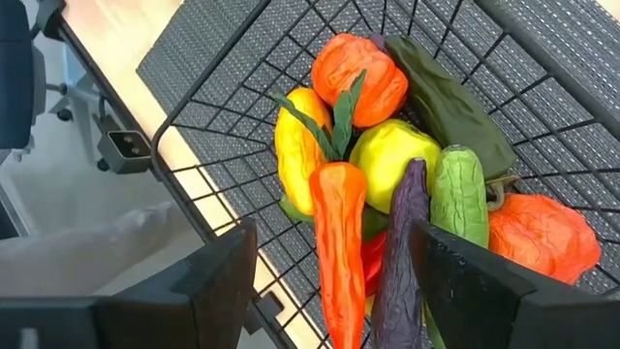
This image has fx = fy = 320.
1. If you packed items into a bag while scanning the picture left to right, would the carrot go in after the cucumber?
No
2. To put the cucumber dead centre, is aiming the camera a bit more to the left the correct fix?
No
